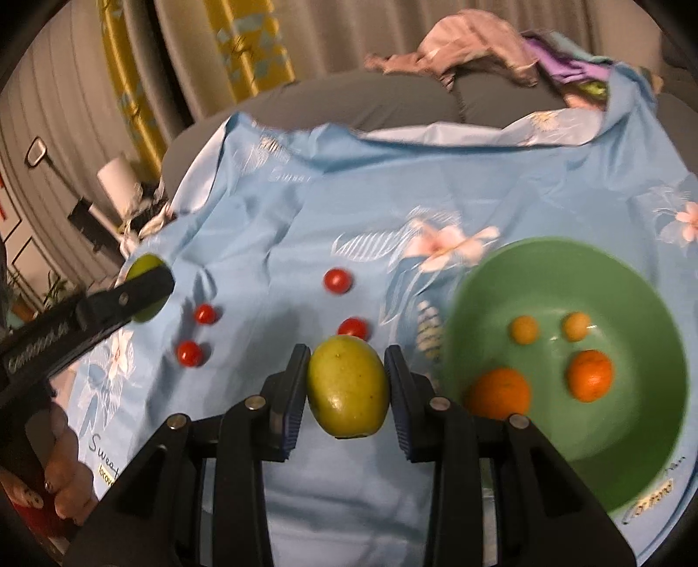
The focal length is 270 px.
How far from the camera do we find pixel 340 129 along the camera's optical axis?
1.464ft

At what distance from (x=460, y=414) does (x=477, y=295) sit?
12.2 cm

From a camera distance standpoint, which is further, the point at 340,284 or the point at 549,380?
the point at 340,284

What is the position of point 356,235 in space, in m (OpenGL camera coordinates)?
(0.007, 0.055, -0.295)

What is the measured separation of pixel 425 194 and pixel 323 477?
37.2 cm

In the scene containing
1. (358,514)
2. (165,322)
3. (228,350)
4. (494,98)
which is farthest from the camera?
(494,98)

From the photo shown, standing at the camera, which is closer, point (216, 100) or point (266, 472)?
point (266, 472)

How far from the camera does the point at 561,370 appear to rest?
0.164 metres

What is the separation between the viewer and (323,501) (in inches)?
5.53

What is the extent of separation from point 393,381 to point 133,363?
0.369 meters

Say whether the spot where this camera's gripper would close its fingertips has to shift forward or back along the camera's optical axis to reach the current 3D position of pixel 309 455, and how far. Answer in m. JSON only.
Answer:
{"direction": "forward", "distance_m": 0.043}

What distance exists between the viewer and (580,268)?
0.163 m

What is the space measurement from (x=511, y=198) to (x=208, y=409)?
16.93 inches

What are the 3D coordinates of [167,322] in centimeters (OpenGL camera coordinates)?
(-24.0, -4.9, -29.0)

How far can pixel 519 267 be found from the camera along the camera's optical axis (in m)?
0.180

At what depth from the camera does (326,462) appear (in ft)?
0.545

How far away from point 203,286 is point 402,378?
12.31 inches

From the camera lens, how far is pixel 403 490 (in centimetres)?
13.9

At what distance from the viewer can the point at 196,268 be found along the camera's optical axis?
32.4 cm

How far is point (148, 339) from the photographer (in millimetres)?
291

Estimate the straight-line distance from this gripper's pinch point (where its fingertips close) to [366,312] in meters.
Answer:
0.133

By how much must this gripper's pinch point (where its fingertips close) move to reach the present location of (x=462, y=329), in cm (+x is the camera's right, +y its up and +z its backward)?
(7.5, 0.6, -4.0)

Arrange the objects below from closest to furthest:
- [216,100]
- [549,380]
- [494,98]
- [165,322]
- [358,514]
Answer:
[358,514] → [549,380] → [165,322] → [494,98] → [216,100]

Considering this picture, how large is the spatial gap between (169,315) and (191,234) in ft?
0.728

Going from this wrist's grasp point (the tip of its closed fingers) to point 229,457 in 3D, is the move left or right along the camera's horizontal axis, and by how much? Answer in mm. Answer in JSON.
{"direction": "left", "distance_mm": 31}

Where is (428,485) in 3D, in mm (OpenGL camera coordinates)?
(52, -135, -138)
